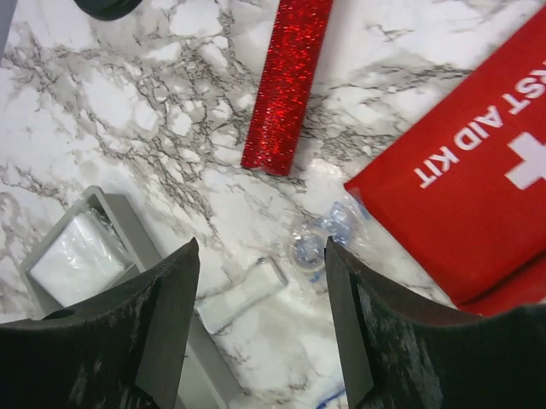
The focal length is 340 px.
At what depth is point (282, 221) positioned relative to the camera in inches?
10.84

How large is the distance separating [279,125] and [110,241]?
0.193 m

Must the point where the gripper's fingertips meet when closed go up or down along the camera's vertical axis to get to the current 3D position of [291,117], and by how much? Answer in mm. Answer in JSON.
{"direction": "up", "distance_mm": 84}

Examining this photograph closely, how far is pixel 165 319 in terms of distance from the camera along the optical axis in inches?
4.02

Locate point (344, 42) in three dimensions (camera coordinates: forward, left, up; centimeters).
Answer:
(25.7, -5.3, 12.7)

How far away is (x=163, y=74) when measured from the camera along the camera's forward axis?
0.320m

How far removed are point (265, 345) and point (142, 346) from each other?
0.215m

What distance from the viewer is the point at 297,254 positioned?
27.1 cm

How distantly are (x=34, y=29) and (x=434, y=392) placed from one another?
51.5 centimetres

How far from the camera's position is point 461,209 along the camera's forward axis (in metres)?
0.206

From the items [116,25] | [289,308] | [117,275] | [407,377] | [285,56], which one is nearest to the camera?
[407,377]

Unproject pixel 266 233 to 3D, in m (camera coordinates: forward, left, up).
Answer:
(0.281, 0.007, -0.022)

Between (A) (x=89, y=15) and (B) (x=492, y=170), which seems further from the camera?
(A) (x=89, y=15)

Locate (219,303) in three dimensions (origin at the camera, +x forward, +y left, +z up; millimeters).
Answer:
(286, 47, -83)

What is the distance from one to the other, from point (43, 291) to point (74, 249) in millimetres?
76

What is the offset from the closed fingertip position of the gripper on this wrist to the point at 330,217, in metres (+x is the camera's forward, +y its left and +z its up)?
(0.112, -0.049, 0.011)

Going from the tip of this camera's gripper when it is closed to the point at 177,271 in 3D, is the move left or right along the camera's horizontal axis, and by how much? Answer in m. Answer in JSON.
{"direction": "left", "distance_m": 0.027}

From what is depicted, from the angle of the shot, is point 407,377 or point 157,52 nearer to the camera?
point 407,377

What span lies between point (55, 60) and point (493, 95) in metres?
0.432

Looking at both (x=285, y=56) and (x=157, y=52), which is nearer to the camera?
(x=285, y=56)

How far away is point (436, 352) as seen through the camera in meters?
0.049

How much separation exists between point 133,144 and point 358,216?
231 millimetres

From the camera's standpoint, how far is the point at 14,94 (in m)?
0.403

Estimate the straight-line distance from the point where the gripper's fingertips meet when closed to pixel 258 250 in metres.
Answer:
0.136

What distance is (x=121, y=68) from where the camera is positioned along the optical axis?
13.38 inches

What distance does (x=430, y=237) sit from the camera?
0.214m

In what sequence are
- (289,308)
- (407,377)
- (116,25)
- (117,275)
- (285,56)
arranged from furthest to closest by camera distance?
1. (116,25)
2. (117,275)
3. (289,308)
4. (285,56)
5. (407,377)
